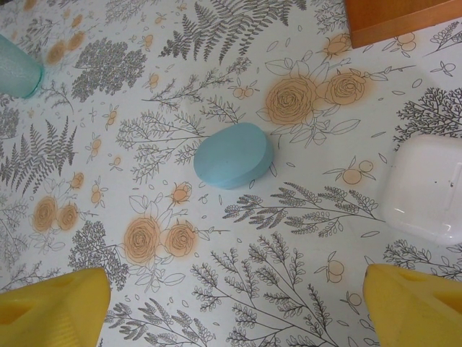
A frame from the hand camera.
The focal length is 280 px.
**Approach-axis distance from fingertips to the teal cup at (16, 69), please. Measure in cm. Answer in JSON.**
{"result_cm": 31.6}

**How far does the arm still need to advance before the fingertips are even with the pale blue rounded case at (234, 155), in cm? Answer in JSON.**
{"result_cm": 11.8}

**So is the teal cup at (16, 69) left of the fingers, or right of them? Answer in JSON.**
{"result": "left"}

